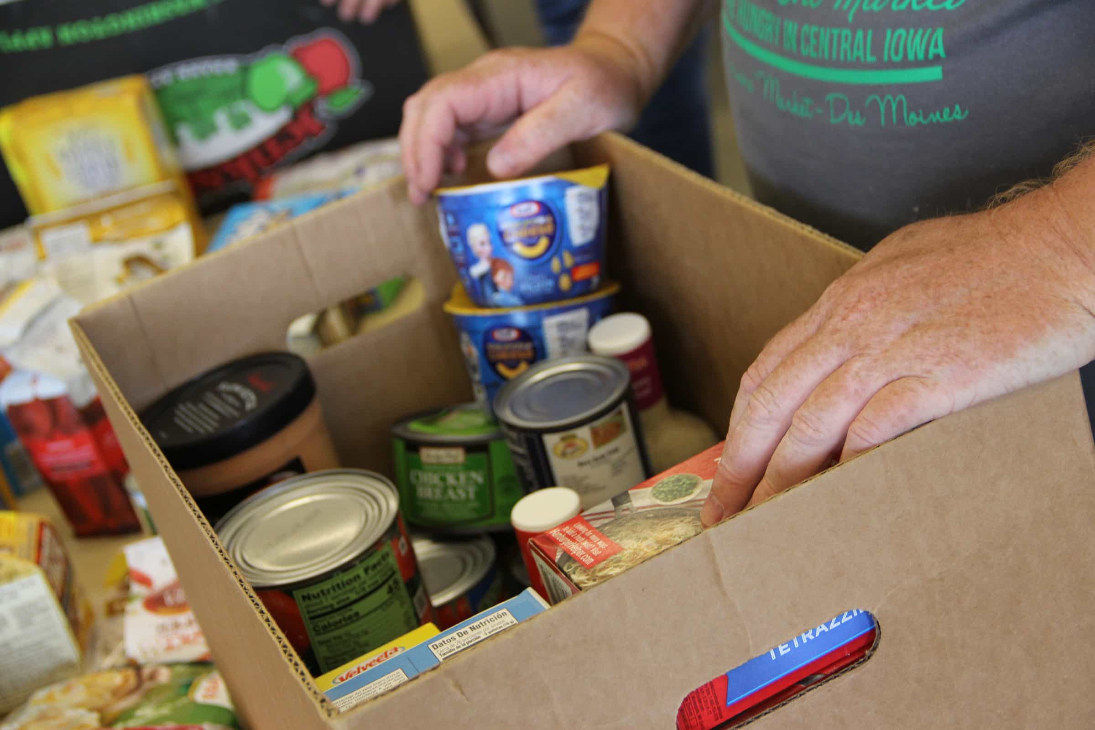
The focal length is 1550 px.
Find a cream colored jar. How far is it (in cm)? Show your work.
Location: (242, 429)
Edges: (163, 453), (319, 405)
Apparent size = √((319 - 163)² + (453 - 405)²) = 163 px
Actual size ≈ 8.8 cm
Depth = focal length × actual size / apparent size = 1550 × 8.8 / 163 = 83.7 cm
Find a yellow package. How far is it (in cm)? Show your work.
Location: (117, 240)
Edges: (43, 257), (198, 218)
Apparent size = √((198 - 43)² + (257 - 218)²) = 160 px
Actual size ≈ 12.1 cm
Depth = focal length × actual size / apparent size = 1550 × 12.1 / 160 = 117.2 cm
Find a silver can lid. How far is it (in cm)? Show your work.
Location: (307, 525)
Edges: (228, 552), (397, 495)
Apparent size = √((397 - 228)² + (552 - 495)²) = 178 px
Actual size ≈ 8.8 cm
Depth = focal length × actual size / apparent size = 1550 × 8.8 / 178 = 76.6 cm
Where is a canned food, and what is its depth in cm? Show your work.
Location: (329, 564)
Edges: (265, 489), (394, 638)
Apparent size = √((394 - 265)² + (638 - 489)²) = 197 px
Actual size ≈ 9.4 cm
Depth = focal length × actual size / apparent size = 1550 × 9.4 / 197 = 74.0 cm
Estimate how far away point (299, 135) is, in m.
1.33
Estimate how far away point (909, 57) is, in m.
0.71
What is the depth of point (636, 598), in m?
0.56
